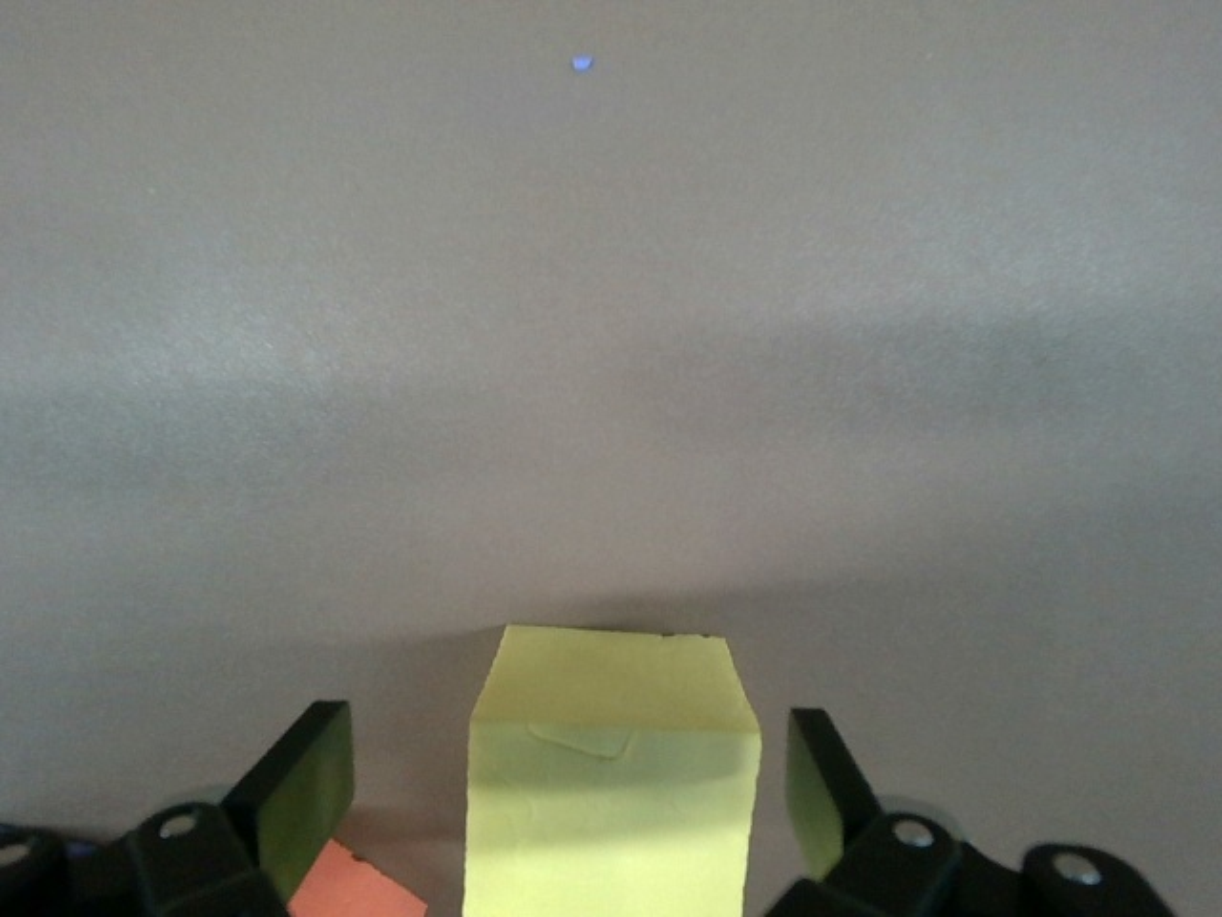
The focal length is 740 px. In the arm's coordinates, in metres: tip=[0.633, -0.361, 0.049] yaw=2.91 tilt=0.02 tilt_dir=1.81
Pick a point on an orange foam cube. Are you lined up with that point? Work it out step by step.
Orange foam cube: pixel (354, 889)
Spot straight below the gripper: (570, 746)
Offset right in the image ≈ -0.069 m
Offset up in the image ≈ -0.067 m
Image right, in the arm's axes = (cos(yaw), sin(yaw)) = (cos(2.91), sin(2.91)) = (-0.973, 0.230)
Image up, in the arm's axes = (-sin(yaw), cos(yaw)) = (-0.230, -0.973)
Move = offset right × image right + offset up × image up = -0.069 × (-0.973, 0.230) + (-0.067) × (-0.230, -0.973) = (0.083, 0.049) m
New position = tip + move = (0.633, -0.361) + (0.083, 0.049) = (0.716, -0.312) m
Distance to move = √(0.083² + 0.049²) = 0.096 m
Lined up (within 0.02 m)? 0.096 ≥ 0.02, so no
